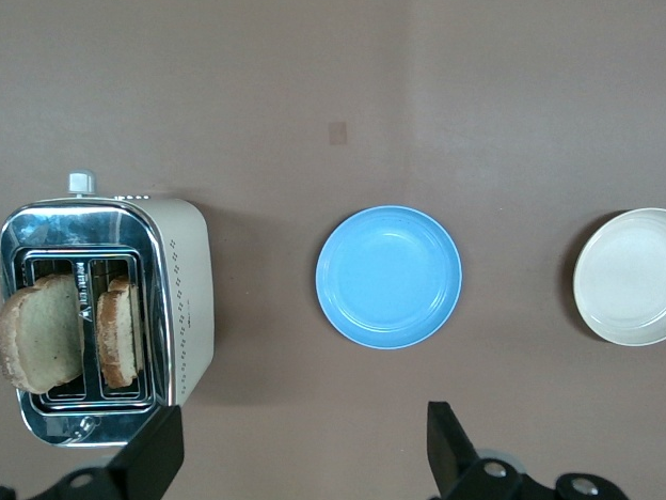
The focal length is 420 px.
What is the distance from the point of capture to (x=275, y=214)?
566 millimetres

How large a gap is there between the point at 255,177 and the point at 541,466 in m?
0.615

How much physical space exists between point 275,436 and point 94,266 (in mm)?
370

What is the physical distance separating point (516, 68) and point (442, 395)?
18.50 inches

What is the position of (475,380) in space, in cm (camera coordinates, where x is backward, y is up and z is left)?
(-60.9, -19.4, -21.2)

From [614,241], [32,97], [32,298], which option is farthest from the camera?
[614,241]

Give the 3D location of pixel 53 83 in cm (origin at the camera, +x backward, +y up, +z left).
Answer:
(-53.2, 21.4, 36.0)

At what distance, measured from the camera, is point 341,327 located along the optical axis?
57.2 cm

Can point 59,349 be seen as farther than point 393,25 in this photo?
No

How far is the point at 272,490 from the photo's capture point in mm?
623

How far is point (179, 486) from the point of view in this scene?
61.7 centimetres

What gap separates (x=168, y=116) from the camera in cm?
54.3

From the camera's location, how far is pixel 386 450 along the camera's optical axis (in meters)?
0.620

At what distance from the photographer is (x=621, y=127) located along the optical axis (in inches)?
22.29

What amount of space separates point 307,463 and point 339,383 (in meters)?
0.138

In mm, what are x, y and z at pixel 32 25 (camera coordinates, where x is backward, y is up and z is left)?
(-522, 282, 377)

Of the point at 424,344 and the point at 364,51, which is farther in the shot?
the point at 424,344

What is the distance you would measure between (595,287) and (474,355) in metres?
0.193

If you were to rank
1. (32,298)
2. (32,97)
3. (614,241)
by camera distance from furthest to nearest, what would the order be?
(614,241) > (32,97) > (32,298)

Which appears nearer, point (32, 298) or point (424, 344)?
point (32, 298)

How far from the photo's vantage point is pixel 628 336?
1.929ft

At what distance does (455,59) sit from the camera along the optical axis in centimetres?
54.6

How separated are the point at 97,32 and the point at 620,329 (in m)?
0.818
